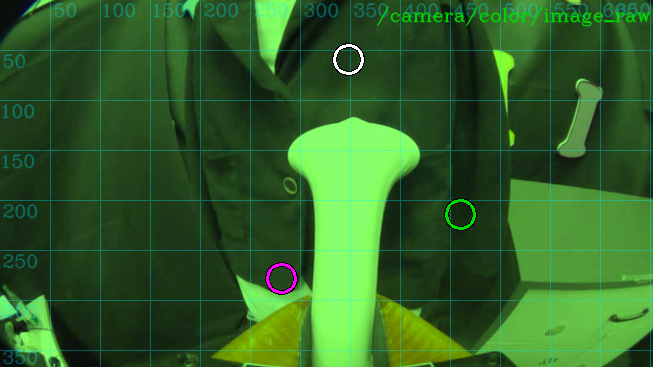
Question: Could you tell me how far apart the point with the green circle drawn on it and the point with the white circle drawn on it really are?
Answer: ~0.258m

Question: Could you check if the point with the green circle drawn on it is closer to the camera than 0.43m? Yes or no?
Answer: yes

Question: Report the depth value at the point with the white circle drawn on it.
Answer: It's 0.256m away.

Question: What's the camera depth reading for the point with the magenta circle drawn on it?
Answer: Roughly 0.349m.

